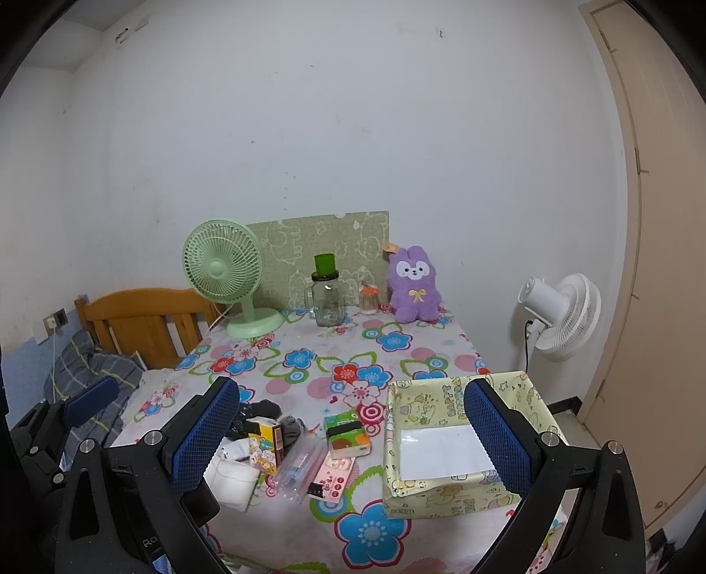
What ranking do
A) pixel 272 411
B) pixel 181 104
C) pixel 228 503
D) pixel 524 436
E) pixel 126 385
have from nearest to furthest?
pixel 524 436 → pixel 228 503 → pixel 272 411 → pixel 181 104 → pixel 126 385

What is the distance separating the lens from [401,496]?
19.0 centimetres

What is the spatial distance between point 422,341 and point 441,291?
0.28 metres

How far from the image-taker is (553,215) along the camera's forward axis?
0.71 metres

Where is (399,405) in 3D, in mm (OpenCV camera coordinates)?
(64, 136, 336)

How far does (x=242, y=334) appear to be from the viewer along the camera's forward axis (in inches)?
27.40

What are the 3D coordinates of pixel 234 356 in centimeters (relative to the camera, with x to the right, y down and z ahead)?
(-27.9, 12.9, 60.2)

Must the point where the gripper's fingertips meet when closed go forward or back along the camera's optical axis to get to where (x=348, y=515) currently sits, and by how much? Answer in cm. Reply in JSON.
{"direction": "forward", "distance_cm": 11.5}

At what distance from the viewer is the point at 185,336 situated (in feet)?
2.87

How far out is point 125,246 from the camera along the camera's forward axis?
777 mm

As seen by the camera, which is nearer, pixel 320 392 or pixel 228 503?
pixel 228 503

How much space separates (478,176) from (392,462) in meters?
0.79

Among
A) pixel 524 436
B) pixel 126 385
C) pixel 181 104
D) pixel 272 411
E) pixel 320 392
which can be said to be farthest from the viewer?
pixel 126 385

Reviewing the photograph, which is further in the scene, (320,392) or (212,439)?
(320,392)

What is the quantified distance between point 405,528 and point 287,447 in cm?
18.9

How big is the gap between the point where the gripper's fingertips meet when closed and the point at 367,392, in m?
0.35

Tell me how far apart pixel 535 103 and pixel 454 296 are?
2.484ft

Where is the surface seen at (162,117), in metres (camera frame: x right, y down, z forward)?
(-0.662, -0.650, 0.609)

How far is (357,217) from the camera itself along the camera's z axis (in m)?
0.75

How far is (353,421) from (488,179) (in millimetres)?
756

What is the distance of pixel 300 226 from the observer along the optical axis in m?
0.77

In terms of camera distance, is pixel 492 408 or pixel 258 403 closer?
pixel 492 408

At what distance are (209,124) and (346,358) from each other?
0.81m

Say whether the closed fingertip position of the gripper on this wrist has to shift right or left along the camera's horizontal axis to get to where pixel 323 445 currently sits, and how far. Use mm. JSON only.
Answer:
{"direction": "left", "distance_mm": 39}

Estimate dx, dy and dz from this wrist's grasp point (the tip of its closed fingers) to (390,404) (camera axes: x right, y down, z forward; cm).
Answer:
(4.4, 8.0, 16.6)

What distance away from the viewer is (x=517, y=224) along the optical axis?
0.73 metres

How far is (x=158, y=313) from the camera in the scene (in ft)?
2.76
